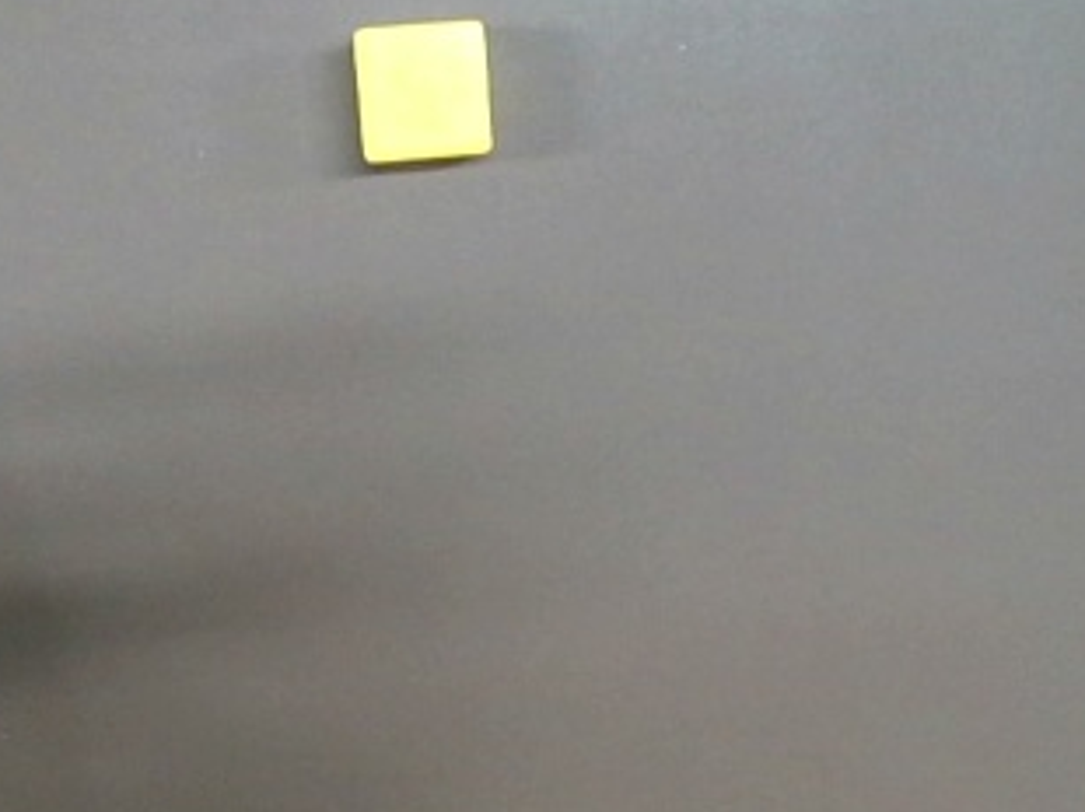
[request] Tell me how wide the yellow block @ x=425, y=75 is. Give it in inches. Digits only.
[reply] 2.0
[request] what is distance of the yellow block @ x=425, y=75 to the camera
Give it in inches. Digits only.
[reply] 20.6
